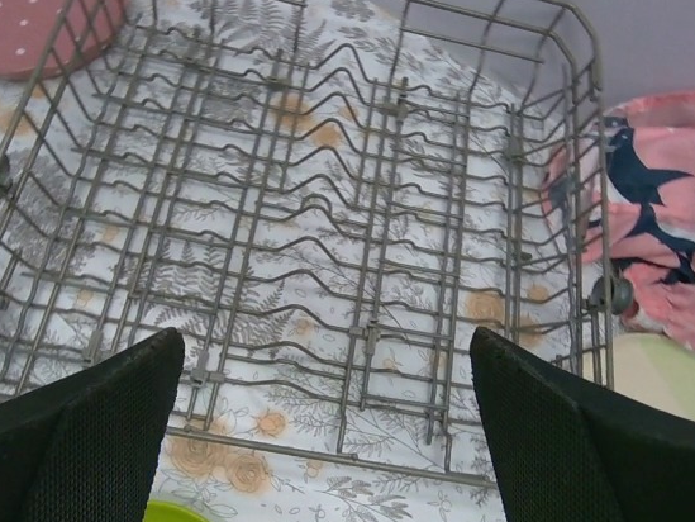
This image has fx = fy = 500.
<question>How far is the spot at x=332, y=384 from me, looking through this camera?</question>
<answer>39.8cm</answer>
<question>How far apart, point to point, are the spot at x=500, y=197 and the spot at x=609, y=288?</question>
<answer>15.7cm</answer>
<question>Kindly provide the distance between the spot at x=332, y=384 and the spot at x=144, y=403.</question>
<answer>29.3cm</answer>
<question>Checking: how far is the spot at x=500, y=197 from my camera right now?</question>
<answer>49.1cm</answer>
